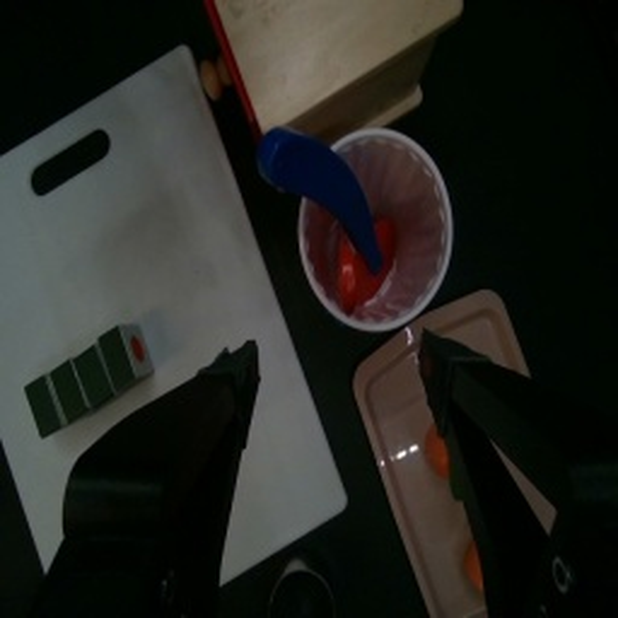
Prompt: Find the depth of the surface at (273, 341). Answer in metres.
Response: 0.355 m

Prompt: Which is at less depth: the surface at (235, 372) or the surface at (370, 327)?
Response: the surface at (235, 372)

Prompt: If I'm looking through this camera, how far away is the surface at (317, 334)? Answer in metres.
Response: 0.355 m

